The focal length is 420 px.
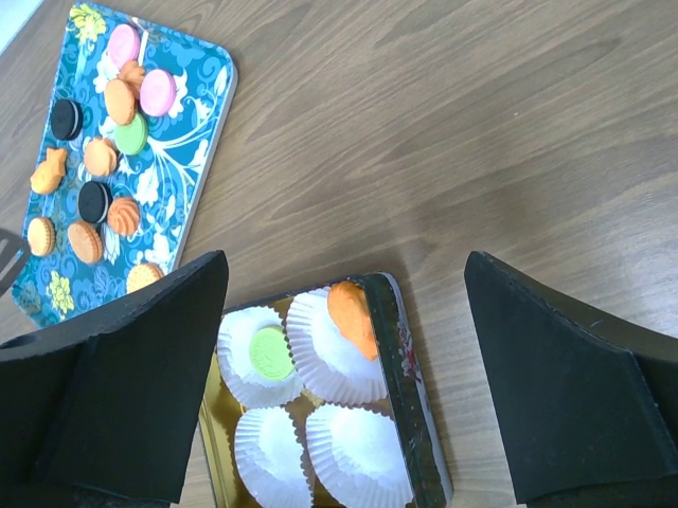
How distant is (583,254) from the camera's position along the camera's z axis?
237 millimetres

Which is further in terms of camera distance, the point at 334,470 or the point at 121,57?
the point at 121,57

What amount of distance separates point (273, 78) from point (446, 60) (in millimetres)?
142

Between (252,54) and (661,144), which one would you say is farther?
(252,54)

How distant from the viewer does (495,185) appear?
258 mm

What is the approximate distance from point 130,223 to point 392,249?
276mm

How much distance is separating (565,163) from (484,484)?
0.208 meters

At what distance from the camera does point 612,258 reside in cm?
23.0

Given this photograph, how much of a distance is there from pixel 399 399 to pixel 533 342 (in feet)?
0.519

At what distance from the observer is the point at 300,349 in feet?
1.010

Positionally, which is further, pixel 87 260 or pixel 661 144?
pixel 87 260

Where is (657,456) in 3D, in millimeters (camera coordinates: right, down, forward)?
(46, 30, 61)

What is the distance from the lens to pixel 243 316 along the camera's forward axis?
0.337 m

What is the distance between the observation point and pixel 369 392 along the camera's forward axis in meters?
0.282

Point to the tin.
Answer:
[410,360]

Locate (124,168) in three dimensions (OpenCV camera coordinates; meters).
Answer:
(-0.227, -0.092, 0.426)

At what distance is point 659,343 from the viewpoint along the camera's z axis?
0.072 meters

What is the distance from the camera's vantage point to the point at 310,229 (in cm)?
32.4
